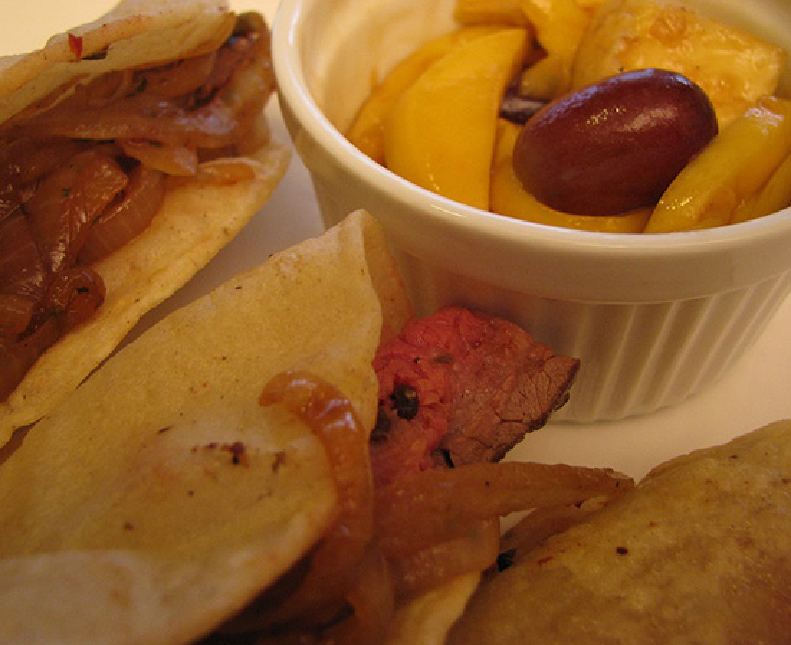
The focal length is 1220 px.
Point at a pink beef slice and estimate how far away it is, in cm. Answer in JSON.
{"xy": [462, 392], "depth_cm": 15.6}
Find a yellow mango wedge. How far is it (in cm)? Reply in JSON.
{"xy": [455, 118], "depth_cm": 16.8}
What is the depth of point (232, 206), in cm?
19.3
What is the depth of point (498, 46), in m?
0.182
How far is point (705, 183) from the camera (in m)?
0.156
